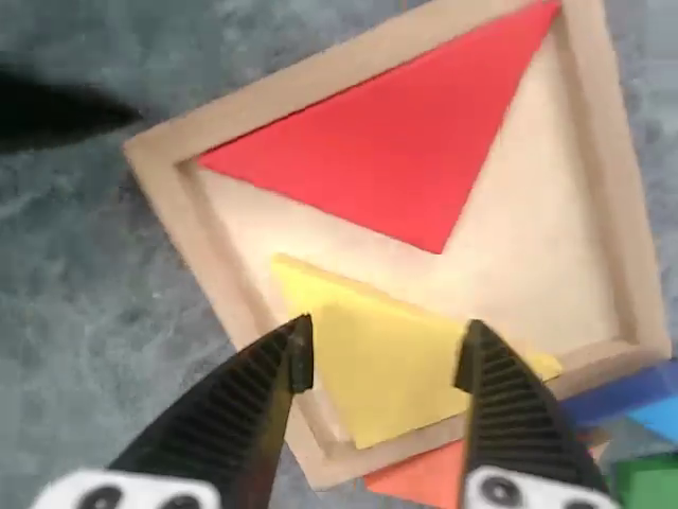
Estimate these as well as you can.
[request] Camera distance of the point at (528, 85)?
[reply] Around 13.0 centimeters.
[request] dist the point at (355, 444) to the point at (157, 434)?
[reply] I'd say 8.8 centimeters.
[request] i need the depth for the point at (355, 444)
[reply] The depth is 15.7 centimeters.
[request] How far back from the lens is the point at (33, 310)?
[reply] 13.8 centimeters, roughly.
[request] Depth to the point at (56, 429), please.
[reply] Roughly 15.2 centimeters from the viewpoint.
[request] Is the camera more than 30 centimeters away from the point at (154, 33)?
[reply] No
